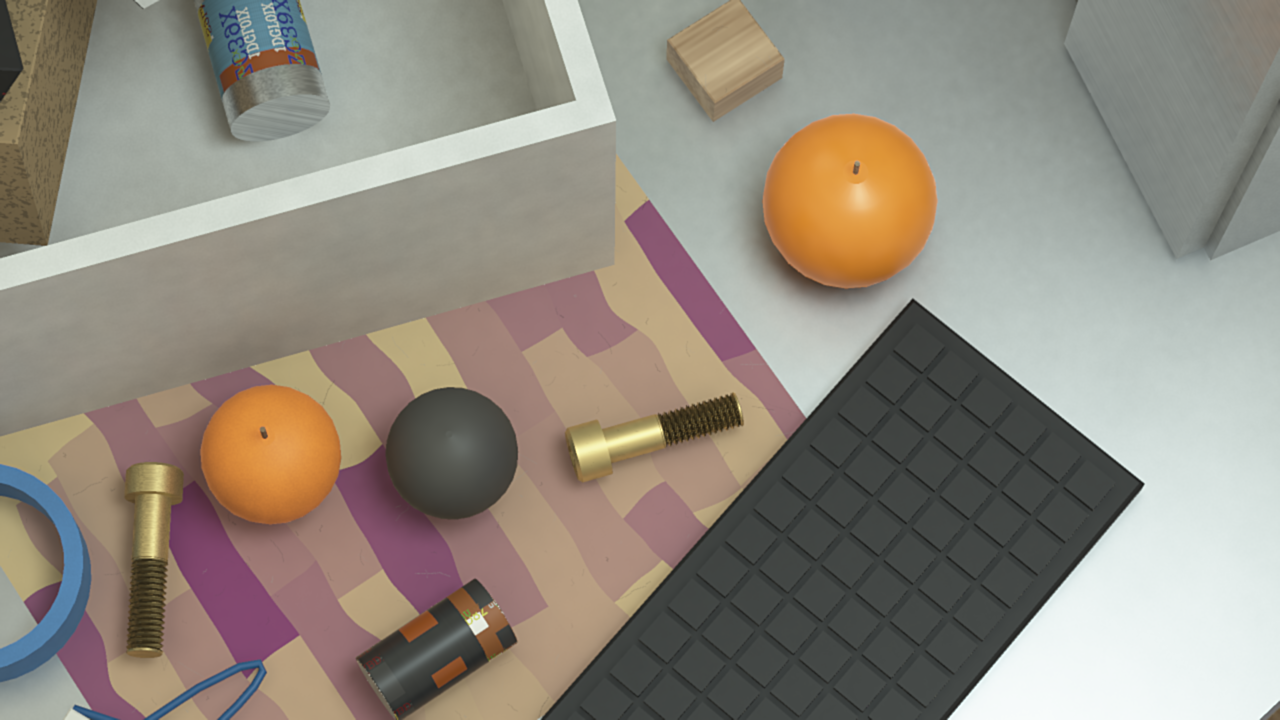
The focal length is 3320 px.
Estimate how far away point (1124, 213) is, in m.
1.488
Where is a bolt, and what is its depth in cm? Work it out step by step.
Position in the image: (150, 551)
Edges: (144, 657), (155, 462)
Apparent size = √((155 − 144)² + (657 − 462)²) = 195 px
Actual size ≈ 8.4 cm
Distance = focal length × actual size ÷ apparent size = 3320 × 8.4 ÷ 195 = 143.0 cm
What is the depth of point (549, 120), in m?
1.315
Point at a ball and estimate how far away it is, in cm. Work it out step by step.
Position in the image: (451, 453)
Edges: (405, 500), (498, 406)
Apparent size = √((498 − 405)² + (500 − 406)²) = 132 px
Actual size ≈ 5.6 cm
Distance = focal length × actual size ÷ apparent size = 3320 × 5.6 ÷ 132 = 140.8 cm
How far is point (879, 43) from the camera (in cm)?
151.2
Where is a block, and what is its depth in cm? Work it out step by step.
Position in the image: (725, 58)
Edges: (685, 83), (765, 33)
Apparent size = √((765 − 685)² + (83 − 33)²) = 94 px
Actual size ≈ 4.2 cm
Distance = focal length × actual size ÷ apparent size = 3320 × 4.2 ÷ 94 = 148.3 cm
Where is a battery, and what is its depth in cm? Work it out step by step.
Position in the image: (437, 649)
Edges: (375, 690), (499, 608)
Apparent size = √((499 − 375)² + (690 − 608)²) = 149 px
Actual size ≈ 6.2 cm
Distance = focal length × actual size ÷ apparent size = 3320 × 6.2 ÷ 149 = 138.1 cm
